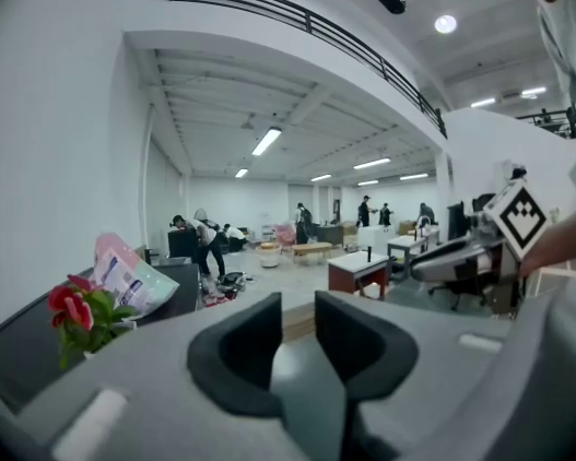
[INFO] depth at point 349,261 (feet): 5.6
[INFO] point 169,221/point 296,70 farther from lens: point 169,221
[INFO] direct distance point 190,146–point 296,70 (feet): 10.7
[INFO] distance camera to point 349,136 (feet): 9.8
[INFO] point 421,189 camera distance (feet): 14.9
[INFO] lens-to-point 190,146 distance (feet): 10.7
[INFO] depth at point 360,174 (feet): 15.5
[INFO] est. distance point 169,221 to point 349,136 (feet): 14.5
